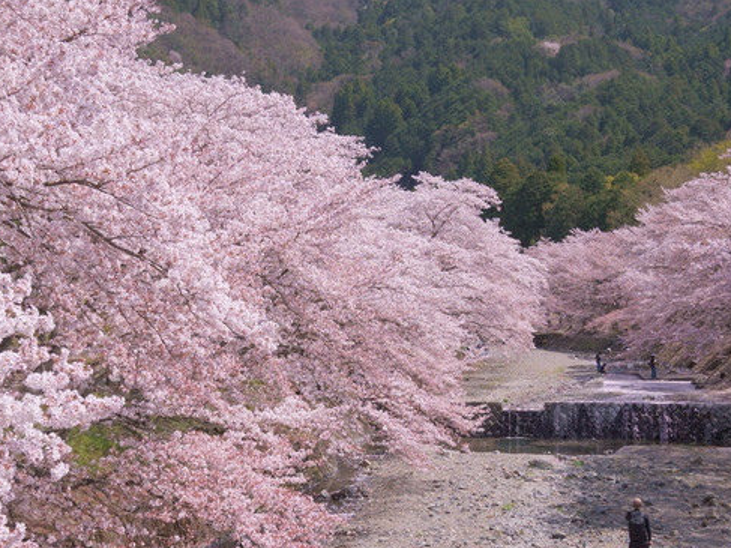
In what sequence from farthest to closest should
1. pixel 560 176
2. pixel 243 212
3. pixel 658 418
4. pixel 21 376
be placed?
pixel 560 176 > pixel 658 418 > pixel 243 212 > pixel 21 376

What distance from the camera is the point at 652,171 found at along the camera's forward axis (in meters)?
66.5

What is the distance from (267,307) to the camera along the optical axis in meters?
12.4

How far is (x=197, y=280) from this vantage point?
5.44 metres

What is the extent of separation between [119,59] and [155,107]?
402 cm

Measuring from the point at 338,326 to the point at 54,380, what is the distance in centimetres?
954

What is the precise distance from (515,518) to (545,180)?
2194 inches

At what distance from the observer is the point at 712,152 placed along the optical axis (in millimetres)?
61055

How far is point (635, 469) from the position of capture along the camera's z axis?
73.1 ft

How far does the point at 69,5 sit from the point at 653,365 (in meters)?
34.9

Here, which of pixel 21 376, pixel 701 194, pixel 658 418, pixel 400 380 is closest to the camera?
pixel 21 376

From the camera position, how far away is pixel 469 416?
19940mm

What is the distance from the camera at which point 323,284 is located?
1248 cm

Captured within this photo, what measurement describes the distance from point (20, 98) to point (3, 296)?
1.77m

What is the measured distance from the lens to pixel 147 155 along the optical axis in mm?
5850

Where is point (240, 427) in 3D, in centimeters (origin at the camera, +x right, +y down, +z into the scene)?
(-130, 159, 877)

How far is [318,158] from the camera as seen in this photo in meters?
18.5

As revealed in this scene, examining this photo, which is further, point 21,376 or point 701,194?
point 701,194

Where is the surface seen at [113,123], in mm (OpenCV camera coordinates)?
(-1665, -987, 5609)

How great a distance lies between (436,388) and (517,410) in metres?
11.7

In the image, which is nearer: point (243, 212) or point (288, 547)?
point (288, 547)

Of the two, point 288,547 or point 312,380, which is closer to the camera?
point 288,547

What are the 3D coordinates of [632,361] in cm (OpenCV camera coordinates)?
(1340, 440, 4297)
